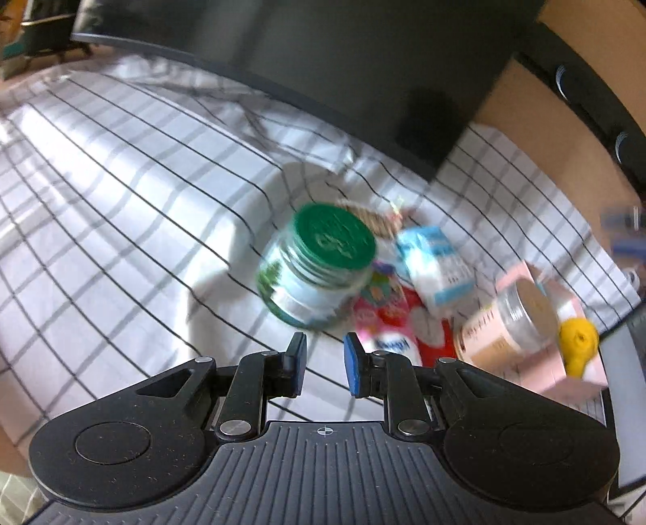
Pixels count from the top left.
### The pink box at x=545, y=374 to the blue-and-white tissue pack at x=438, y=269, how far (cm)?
18.7 centimeters

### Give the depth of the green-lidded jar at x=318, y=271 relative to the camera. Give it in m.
It's about 0.192 meters away.

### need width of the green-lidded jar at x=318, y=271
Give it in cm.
Around 9.4 centimeters across.

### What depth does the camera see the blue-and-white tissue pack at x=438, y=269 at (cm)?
About 29.7 centimeters from the camera.

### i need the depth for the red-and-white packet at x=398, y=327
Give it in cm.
24.0 centimeters.

